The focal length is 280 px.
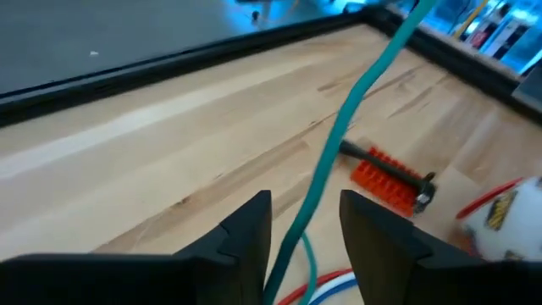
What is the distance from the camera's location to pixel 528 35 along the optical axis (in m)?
2.263

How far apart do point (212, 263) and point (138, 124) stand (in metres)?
0.246

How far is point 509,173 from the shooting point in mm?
325

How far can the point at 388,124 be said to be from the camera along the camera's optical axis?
1.101ft

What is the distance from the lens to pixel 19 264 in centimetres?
3.5

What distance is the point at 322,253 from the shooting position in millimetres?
210

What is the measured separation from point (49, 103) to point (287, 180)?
22.2 centimetres

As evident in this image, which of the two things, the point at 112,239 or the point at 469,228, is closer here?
the point at 112,239

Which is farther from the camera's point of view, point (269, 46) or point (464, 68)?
point (464, 68)

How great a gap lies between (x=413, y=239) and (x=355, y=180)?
20.4 cm

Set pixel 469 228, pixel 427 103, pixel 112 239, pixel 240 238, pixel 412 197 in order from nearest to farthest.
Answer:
pixel 240 238
pixel 112 239
pixel 469 228
pixel 412 197
pixel 427 103

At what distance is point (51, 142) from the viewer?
22.2 cm

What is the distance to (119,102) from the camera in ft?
0.878

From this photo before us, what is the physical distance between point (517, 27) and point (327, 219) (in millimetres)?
3093

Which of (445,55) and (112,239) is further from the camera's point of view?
(445,55)

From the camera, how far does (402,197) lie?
244 millimetres

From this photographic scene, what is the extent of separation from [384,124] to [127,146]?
0.282 metres

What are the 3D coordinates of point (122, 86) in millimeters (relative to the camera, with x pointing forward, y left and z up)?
(276, 154, 69)

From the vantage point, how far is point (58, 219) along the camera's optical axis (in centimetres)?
18.6

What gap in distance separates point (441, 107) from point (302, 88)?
8.32 inches

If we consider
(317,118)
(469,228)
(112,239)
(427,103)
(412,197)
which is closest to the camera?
(112,239)

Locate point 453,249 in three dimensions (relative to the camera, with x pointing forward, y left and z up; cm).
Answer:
(6.0, -4.0, -2.1)

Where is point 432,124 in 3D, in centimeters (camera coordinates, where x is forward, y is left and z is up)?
(35.8, -20.9, 4.1)
